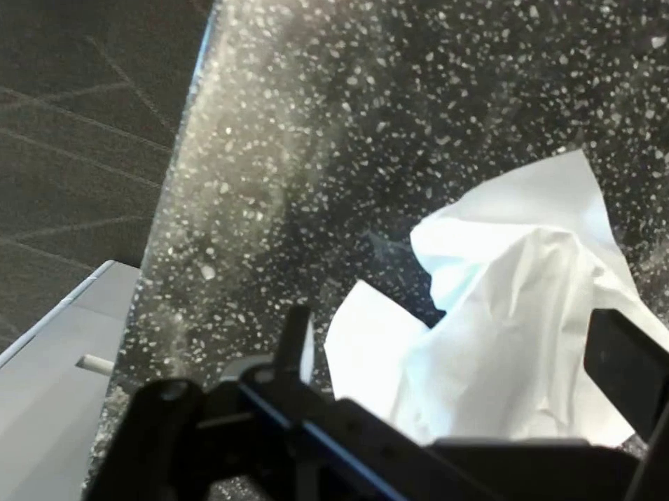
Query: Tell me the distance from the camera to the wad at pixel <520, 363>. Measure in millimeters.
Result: 169 mm.
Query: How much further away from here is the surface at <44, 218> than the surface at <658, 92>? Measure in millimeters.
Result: 916 mm.
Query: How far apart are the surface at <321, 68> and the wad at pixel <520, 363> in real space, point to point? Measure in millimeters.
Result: 117 mm.
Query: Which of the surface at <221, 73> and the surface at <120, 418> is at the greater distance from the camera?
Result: The surface at <120, 418>.
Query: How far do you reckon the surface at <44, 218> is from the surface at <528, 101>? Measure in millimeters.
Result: 1127 mm.
